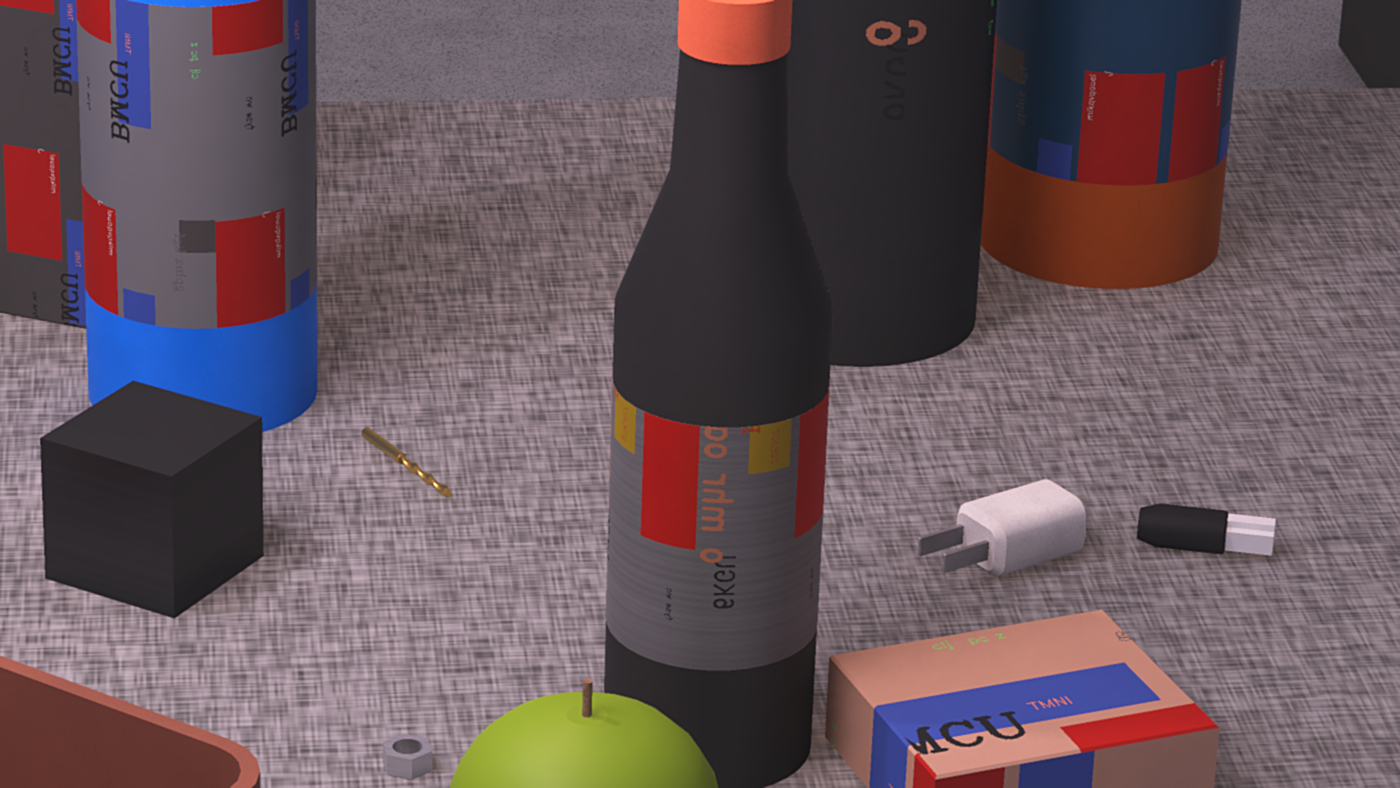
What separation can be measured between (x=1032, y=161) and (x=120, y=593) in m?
0.396

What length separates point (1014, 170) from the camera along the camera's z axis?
1.549 metres

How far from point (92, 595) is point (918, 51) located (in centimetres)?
33.2

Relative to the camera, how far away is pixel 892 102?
4.736 feet

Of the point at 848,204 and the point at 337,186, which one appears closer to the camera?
the point at 848,204

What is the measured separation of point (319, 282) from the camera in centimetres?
153.3

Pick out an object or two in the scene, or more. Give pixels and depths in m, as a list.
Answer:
- nut [407,756]: 1.226 m
- charger [1012,530]: 1.342 m

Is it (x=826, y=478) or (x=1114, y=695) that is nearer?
(x=1114, y=695)

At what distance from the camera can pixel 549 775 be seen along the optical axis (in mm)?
1111

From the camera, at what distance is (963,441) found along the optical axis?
1435 mm

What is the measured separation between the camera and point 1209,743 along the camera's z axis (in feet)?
3.989

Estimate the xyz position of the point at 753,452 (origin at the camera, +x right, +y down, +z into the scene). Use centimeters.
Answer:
(1.4, 1.6, 118.1)

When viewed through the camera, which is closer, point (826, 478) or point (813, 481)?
point (813, 481)

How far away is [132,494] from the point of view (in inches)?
51.09

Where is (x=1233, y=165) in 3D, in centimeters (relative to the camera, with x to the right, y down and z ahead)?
(20.3, -8.7, 165.9)

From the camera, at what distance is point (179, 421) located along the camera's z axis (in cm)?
132.1

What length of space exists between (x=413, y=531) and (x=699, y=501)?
0.200 meters

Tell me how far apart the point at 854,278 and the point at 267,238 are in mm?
205
